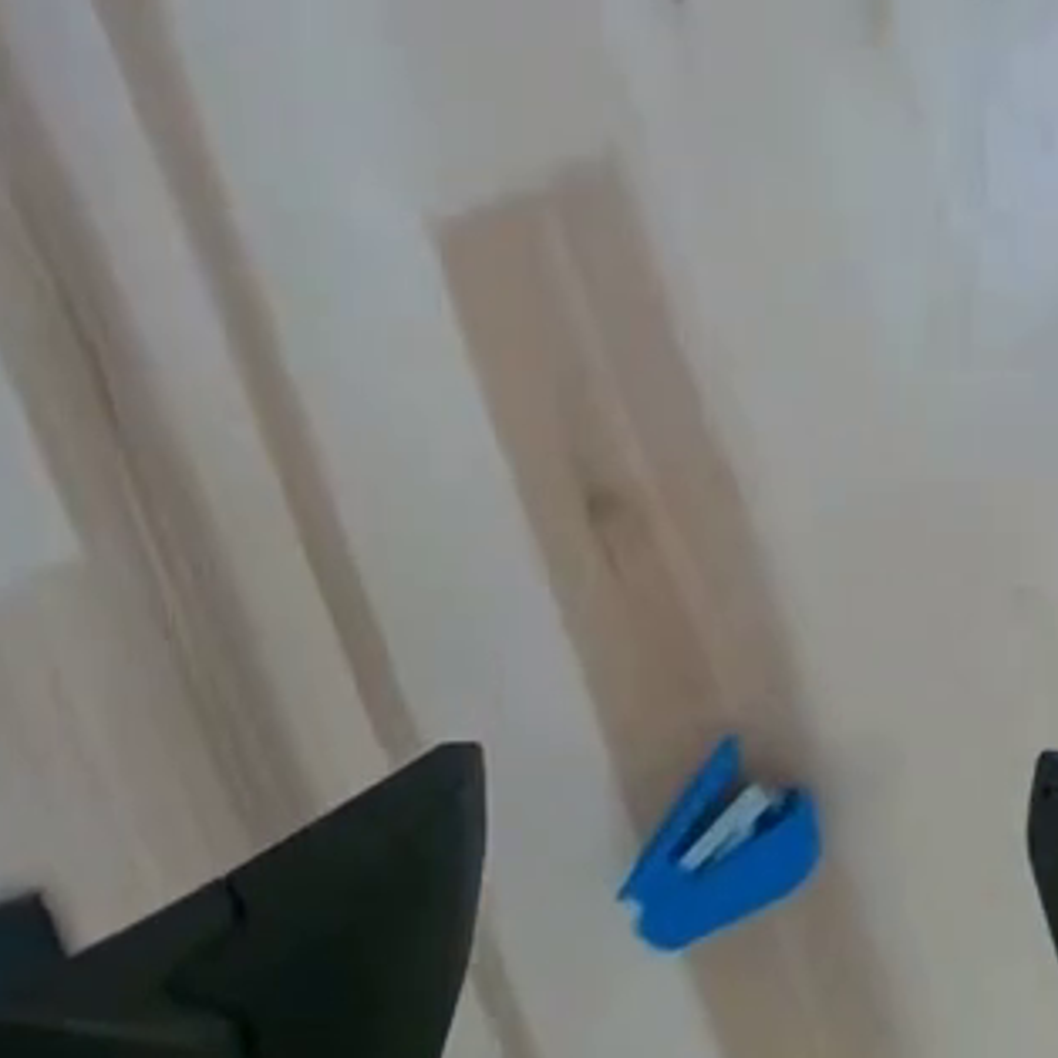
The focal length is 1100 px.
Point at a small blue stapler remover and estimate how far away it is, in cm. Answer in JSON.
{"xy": [729, 857], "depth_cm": 20.4}
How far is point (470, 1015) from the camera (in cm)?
23.1
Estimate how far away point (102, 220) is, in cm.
20.4
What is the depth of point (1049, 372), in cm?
19.7
